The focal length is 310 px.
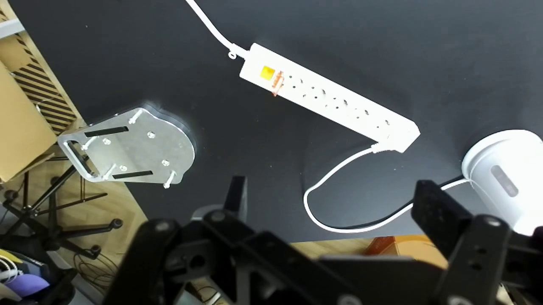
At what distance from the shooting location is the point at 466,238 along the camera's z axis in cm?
9.7

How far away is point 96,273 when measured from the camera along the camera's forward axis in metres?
2.281

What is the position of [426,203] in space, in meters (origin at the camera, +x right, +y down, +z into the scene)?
(0.073, 0.024, 0.147)

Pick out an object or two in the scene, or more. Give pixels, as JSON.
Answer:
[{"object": "white cord", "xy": [309, 212]}]

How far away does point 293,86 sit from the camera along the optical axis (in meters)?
0.514

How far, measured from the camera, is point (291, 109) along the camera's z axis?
0.576 m

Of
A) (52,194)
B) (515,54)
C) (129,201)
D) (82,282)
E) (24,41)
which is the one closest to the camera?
(515,54)

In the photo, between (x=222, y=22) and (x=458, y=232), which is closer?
(x=458, y=232)

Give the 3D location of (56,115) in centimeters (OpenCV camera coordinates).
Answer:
(-90.8, -16.5, 130.4)

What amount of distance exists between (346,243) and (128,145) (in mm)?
1447

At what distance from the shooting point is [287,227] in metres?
0.767

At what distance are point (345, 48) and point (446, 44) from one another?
6.08 inches

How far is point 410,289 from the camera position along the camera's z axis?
0.275 feet

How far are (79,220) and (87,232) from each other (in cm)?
13.0

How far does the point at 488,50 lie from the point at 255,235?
1.810ft

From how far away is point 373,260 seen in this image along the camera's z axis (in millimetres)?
96

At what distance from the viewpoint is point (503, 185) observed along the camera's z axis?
0.515 m

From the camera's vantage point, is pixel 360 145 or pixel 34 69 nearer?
pixel 360 145
